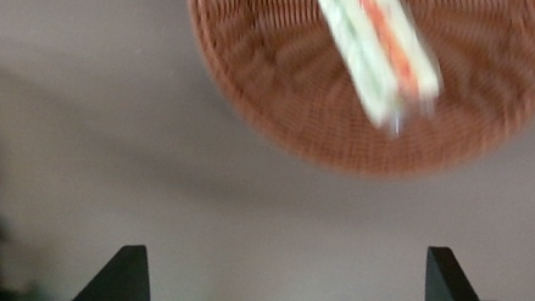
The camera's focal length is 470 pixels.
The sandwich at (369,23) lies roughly 187 millimeters from the fingertips.
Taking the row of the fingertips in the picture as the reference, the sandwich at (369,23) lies above it.
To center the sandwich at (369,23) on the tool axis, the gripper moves 42 millimeters to the right and 78 millimeters up.
